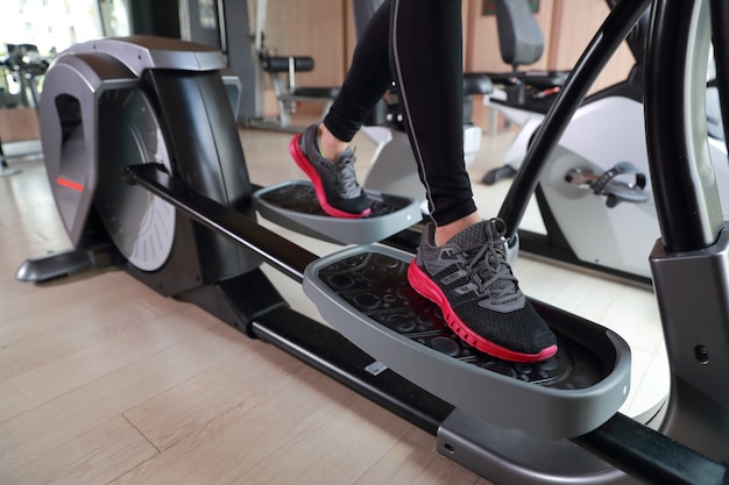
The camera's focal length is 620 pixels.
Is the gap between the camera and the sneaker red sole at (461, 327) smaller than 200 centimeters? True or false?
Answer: true
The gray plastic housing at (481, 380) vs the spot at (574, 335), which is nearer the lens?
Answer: the gray plastic housing at (481, 380)
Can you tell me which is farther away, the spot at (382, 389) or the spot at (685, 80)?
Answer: the spot at (382, 389)
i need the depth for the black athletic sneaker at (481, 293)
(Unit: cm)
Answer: 72.3 centimeters
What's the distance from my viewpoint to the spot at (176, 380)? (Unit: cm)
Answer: 96.6 centimeters
